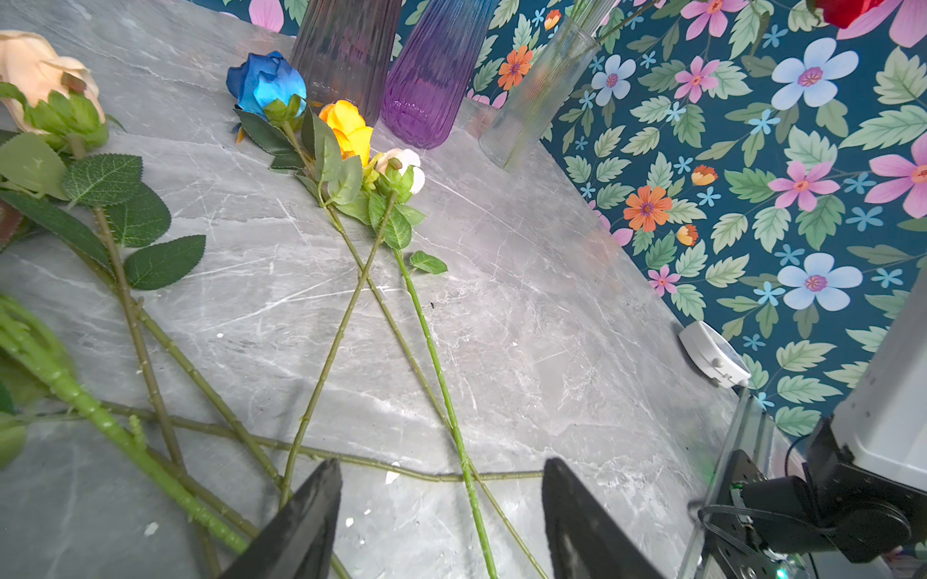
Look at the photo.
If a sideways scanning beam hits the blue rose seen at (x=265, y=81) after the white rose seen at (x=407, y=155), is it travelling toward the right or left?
left
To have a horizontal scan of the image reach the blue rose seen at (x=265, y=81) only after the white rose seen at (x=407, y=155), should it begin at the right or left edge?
right
